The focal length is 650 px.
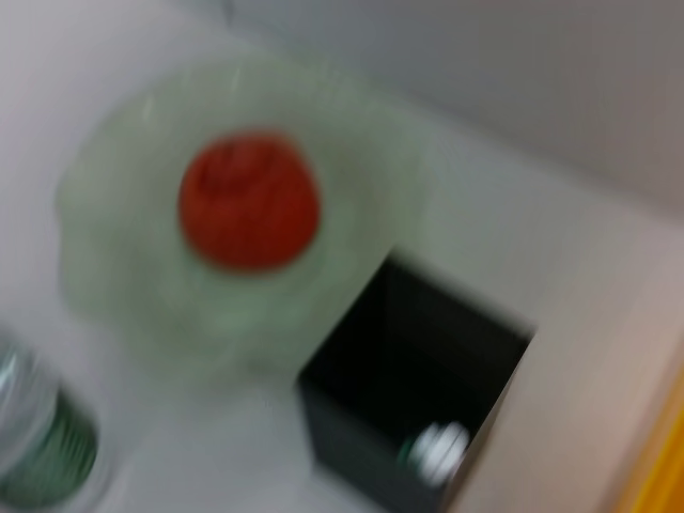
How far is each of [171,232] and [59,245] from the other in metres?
0.08

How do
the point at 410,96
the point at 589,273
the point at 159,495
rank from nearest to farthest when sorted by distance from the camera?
the point at 159,495 → the point at 589,273 → the point at 410,96

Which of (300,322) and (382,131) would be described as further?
(382,131)

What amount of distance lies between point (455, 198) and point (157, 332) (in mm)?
204

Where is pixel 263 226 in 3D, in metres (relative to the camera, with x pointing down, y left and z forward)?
(-0.019, 0.050, 0.378)

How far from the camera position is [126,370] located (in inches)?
14.70

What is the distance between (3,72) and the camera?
498 mm

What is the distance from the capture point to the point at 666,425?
0.34 m

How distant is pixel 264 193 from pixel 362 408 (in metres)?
0.13

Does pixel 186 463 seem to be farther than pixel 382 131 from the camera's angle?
No

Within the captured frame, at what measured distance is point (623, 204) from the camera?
412 mm

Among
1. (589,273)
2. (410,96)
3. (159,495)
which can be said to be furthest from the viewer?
(410,96)

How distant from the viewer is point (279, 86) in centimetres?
45.5

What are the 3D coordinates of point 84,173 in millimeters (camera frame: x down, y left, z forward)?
(-49, 154, 381)

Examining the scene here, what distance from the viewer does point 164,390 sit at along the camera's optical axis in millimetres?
366

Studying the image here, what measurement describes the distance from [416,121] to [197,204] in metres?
0.17

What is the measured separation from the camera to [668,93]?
359 mm

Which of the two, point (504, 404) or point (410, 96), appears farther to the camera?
point (410, 96)

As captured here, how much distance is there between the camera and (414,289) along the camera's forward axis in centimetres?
28.8

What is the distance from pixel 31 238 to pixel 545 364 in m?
0.33

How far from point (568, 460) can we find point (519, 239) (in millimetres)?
133

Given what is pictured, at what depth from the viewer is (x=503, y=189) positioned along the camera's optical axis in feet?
1.39

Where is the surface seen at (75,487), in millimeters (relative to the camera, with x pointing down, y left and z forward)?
(112, 134, 319)
